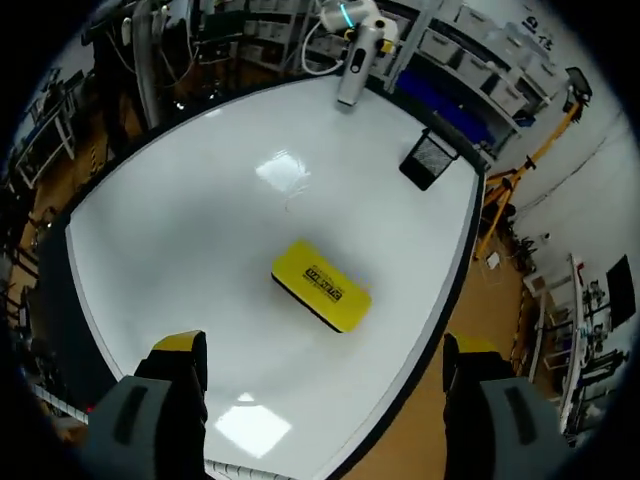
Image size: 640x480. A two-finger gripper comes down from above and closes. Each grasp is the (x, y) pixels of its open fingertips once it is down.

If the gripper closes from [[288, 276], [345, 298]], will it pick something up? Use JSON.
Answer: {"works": false, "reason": "too_narrow"}

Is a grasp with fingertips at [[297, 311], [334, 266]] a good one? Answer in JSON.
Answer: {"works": true}

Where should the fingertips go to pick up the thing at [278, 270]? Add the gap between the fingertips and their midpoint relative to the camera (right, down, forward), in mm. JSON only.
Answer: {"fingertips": [[297, 313], [338, 267]], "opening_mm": 73, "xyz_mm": [-7, 51, 235]}

